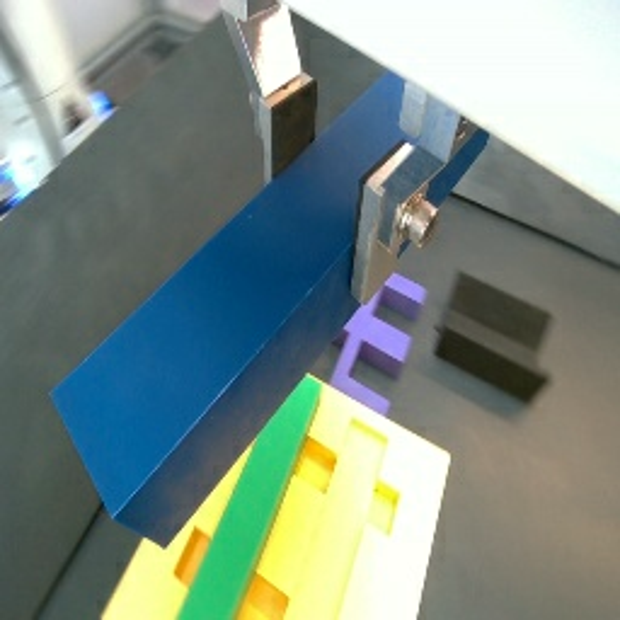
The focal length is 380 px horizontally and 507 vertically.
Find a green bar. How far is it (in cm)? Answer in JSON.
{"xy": [224, 580], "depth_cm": 29.3}
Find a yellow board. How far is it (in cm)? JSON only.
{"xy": [352, 534], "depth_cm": 34.3}
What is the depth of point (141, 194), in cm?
44.1
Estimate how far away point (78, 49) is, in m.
0.816
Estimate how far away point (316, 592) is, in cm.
32.1
